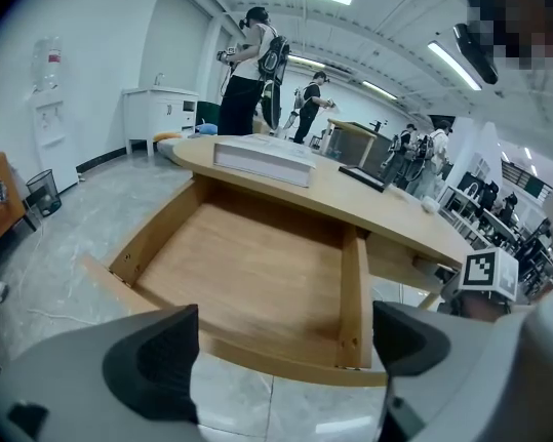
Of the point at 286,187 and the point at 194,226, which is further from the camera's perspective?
the point at 194,226

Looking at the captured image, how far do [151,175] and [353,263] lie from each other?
1541 millimetres

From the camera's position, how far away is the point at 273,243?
0.283 metres

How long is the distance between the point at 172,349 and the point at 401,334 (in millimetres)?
142

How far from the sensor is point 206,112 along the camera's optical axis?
2.177 metres

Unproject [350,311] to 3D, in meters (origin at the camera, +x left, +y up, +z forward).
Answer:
(-0.099, -0.122, 0.176)

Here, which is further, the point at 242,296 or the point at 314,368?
the point at 242,296

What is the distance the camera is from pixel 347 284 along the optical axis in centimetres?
21.8

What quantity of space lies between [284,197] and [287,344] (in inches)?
8.02

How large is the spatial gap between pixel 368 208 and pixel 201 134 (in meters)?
1.997

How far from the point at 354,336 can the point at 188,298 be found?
0.224 m

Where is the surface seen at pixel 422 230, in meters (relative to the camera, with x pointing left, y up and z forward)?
(-0.307, -0.015, 0.249)

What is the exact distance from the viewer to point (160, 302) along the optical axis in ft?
0.575

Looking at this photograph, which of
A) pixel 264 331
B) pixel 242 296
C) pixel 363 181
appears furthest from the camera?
pixel 363 181

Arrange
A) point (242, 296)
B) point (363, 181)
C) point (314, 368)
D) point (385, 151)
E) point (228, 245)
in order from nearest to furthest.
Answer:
point (314, 368), point (242, 296), point (228, 245), point (363, 181), point (385, 151)

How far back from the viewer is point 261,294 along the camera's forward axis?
21.2 centimetres

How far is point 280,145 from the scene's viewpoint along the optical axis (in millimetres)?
338

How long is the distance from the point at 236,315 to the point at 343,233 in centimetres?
26.5

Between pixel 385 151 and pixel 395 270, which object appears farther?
pixel 385 151

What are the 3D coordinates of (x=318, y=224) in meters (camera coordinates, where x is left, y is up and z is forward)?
(-0.095, -0.006, 0.342)

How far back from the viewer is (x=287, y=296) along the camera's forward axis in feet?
0.708

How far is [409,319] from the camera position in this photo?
0.212 ft

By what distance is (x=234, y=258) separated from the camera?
0.812 ft
